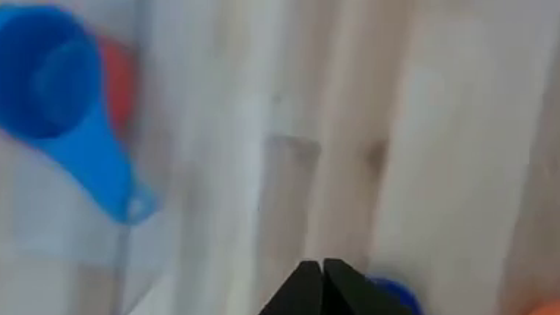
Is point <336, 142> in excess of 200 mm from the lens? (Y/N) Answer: Y.
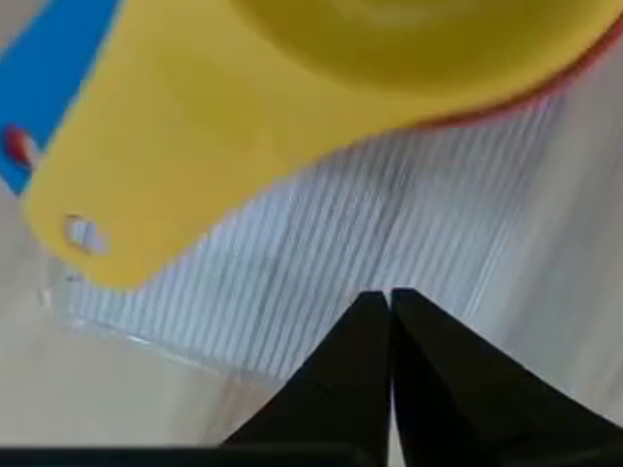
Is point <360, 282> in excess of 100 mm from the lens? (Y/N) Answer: Y.
